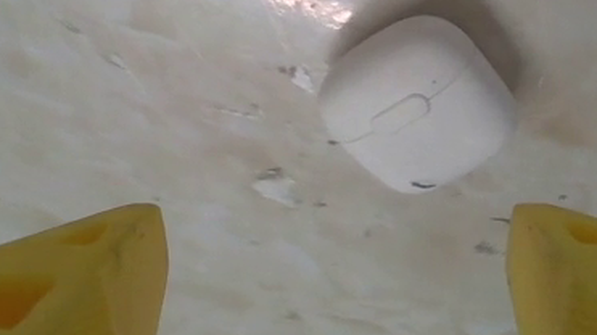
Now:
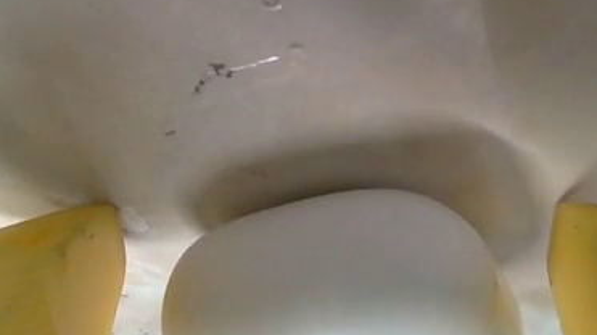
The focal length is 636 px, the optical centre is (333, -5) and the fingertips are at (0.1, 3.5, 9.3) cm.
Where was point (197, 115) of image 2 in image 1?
out of view
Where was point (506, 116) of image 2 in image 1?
out of view
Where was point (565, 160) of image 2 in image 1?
out of view
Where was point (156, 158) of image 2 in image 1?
[309, 23]
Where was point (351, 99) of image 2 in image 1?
out of view
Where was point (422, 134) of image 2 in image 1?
out of view
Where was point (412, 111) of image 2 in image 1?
out of view
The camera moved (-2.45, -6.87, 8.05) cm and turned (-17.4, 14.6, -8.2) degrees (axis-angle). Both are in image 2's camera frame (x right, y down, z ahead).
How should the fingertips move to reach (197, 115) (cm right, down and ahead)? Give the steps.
Match in image 1: out of view, so can't triangulate
Depth: about 7.5 cm
Right of the camera = (x - centre x) * depth / focal length = (197 - 333) * 7.5 / 636 = -1.6 cm
Down from the camera = (y - centre y) * depth / focal length = (115 - (-5)) * 7.5 / 636 = 1.4 cm
Offset = (right, down, depth) - fingertips = (-1.6, 1.4, 7.5) - (0.1, 3.5, 9.3) = (-1.7, -2.1, -1.8) cm
If I closed now, would that point be between the fingertips? no
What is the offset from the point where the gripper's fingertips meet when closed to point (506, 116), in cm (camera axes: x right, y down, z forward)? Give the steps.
Match in image 1: out of view, so can't triangulate
Depth: about 7.6 cm
Right of the camera = (x - centre x) * depth / focal length = (506 - 333) * 7.6 / 636 = 2.1 cm
Down from the camera = (y - centre y) * depth / focal length = (116 - (-5)) * 7.6 / 636 = 1.4 cm
Offset = (right, down, depth) - fingertips = (2.1, 1.4, 7.6) - (0.1, 3.5, 9.3) = (2.0, -2.1, -1.7) cm
If I closed now, would that point be between the fingertips? no
